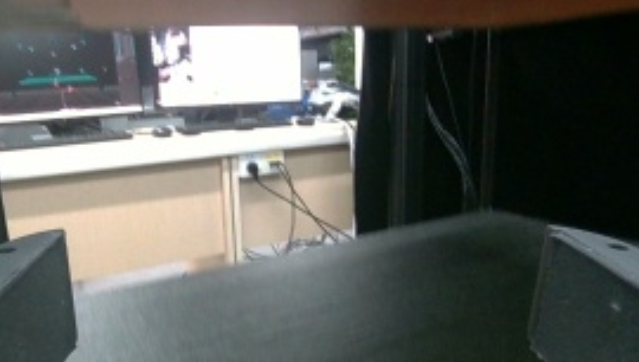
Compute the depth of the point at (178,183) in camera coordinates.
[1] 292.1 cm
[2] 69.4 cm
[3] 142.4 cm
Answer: 3
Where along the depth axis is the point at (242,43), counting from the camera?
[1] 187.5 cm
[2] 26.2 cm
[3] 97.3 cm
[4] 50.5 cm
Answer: 1
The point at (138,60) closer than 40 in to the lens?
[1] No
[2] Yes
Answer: 1
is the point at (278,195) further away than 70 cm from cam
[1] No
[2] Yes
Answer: 2
